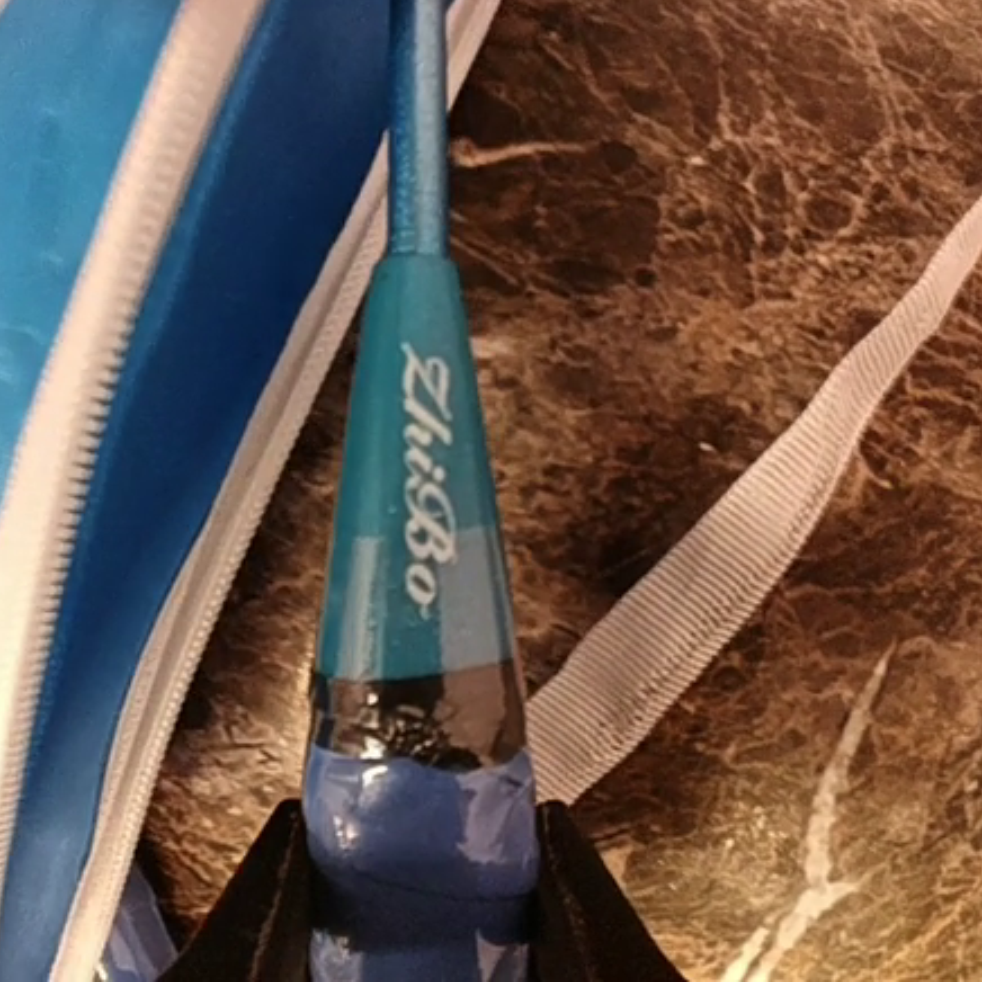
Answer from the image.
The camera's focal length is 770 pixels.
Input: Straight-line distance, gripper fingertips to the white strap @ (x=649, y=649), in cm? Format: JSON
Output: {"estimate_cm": 4.6}
